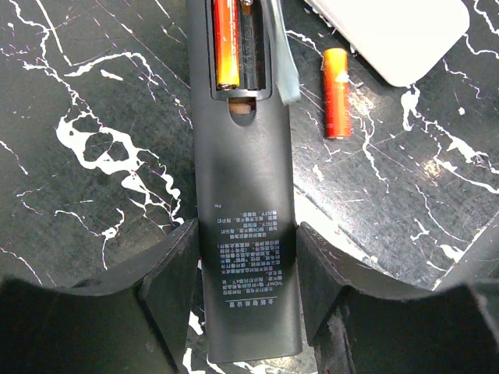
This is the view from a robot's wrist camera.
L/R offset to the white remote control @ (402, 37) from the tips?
7.4 centimeters right

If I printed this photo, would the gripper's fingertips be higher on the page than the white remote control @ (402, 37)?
no

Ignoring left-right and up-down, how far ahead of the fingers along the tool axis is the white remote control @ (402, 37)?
6.6 centimeters

